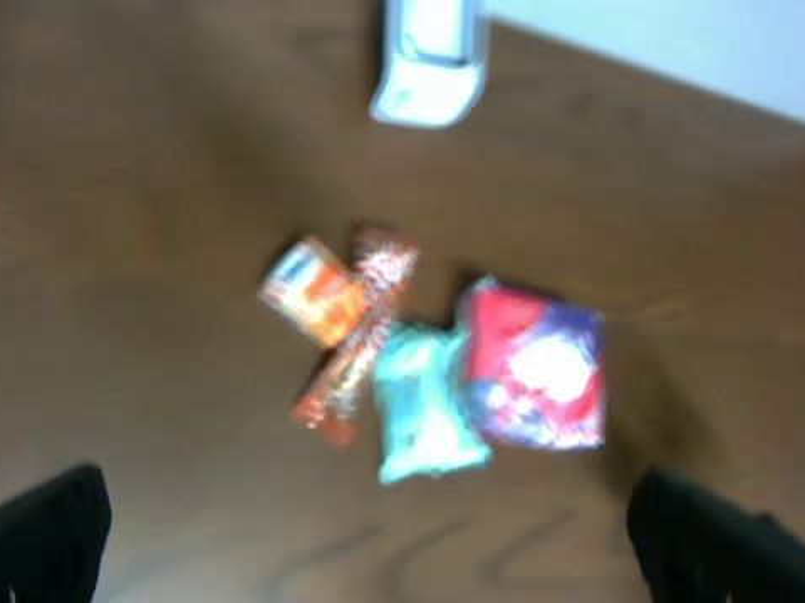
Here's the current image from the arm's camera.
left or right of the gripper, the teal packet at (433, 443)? right
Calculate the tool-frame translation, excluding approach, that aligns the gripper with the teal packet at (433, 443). right by 5.2 cm, then down by 21.4 cm
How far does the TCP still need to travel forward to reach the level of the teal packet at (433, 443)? 26.2 cm
